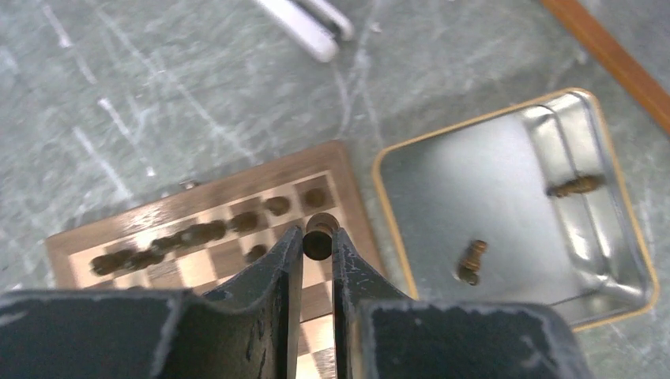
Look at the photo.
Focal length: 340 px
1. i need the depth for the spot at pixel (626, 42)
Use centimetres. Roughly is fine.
31 centimetres.
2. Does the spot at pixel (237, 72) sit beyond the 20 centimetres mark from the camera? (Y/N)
Y.
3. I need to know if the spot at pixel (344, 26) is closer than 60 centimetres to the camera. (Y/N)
Y.
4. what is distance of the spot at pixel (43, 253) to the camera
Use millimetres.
337 millimetres.
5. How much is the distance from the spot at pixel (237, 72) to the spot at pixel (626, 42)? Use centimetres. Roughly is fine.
37 centimetres.
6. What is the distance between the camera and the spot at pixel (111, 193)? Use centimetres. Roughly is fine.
33 centimetres.
